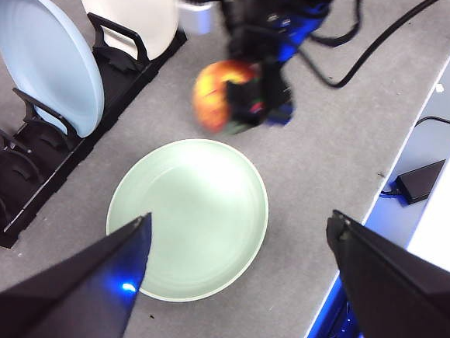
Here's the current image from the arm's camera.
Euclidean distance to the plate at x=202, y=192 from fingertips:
332 millimetres
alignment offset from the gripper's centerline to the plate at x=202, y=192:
50 millimetres to the left, then 139 millimetres down
